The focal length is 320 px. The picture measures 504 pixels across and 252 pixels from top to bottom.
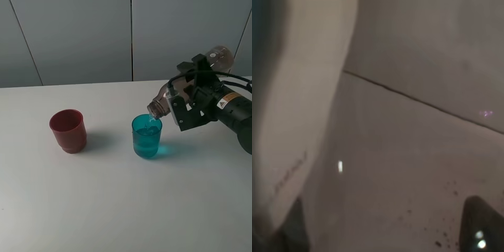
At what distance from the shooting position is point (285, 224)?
9.8 cm

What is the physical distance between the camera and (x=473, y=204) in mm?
113

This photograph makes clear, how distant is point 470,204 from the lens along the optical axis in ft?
0.377

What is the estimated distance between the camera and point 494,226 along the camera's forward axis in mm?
93
